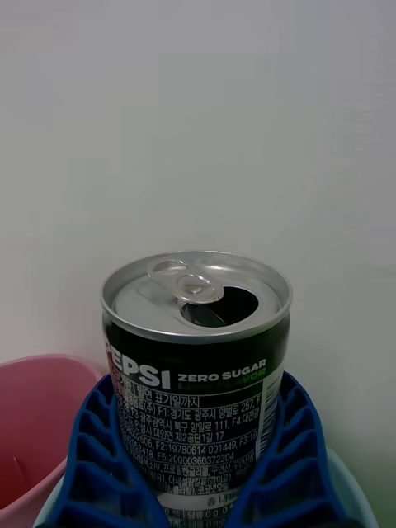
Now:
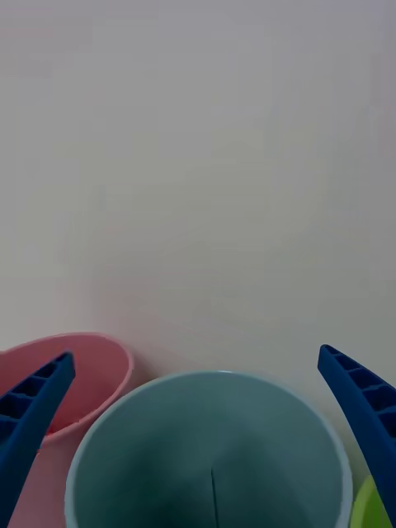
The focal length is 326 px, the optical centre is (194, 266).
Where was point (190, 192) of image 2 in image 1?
[156, 185]
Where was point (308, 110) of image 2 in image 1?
[303, 70]
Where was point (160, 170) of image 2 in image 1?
[117, 158]
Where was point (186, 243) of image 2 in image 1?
[157, 248]
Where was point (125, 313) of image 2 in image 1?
[93, 330]
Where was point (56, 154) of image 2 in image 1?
out of view
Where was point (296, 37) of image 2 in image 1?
out of view
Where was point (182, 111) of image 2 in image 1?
[139, 81]
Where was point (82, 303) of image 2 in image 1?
[42, 319]
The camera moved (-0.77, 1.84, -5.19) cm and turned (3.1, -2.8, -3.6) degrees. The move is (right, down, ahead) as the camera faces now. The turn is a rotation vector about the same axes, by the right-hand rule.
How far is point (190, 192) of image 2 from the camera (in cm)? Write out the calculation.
Same point in image 1: (156, 185)
Lens distortion: small
With the camera's turn undone = (156, 185) rotated by (-3.1, 2.8, 3.6) degrees = (177, 202)
Disparity in x = 177 - 190 = -13 px
Pixels from centre = 177 - 194 = -17 px
Depth = (focal length * move right - pixels from centre * move ahead) / disparity = (326 * (-0.77) - (-17) * (-5.19)) / (-13) = (-251.02 - 88.23) / (-13) = -339.25 / (-13) = 26.1 cm
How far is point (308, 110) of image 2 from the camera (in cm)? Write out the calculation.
Same point in image 1: (303, 70)
Lens distortion: small
With the camera's turn undone = (303, 70) rotated by (-3.1, 2.8, 3.6) degrees = (329, 98)
Disparity in x = 329 - 308 = 21 px
Pixels from centre = 329 - 194 = 135 px
Depth = (focal length * move right - pixels from centre * move ahead) / disparity = (326 * (-0.77) - 135 * (-5.19)) / 21 = (-251.02 - (-700.65)) / 21 = 449.63 / 21 = 21.4 cm
